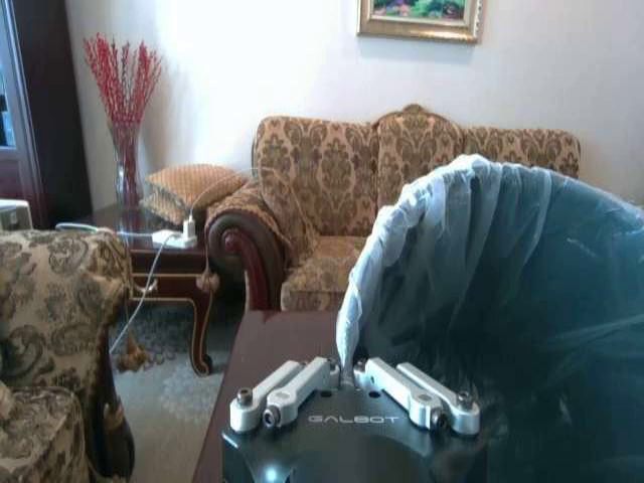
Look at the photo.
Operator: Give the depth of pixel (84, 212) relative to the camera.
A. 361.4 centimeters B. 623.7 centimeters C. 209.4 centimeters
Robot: C. 209.4 centimeters
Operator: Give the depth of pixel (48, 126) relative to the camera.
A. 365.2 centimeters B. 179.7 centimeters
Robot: B. 179.7 centimeters
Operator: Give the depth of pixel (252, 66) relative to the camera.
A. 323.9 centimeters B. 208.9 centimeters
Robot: B. 208.9 centimeters
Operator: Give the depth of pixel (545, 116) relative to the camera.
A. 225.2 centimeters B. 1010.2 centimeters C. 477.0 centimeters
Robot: A. 225.2 centimeters
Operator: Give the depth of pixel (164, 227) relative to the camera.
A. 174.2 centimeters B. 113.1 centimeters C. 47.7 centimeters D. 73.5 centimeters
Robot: A. 174.2 centimeters
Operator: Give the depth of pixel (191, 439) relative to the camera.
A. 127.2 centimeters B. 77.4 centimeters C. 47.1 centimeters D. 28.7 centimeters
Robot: A. 127.2 centimeters
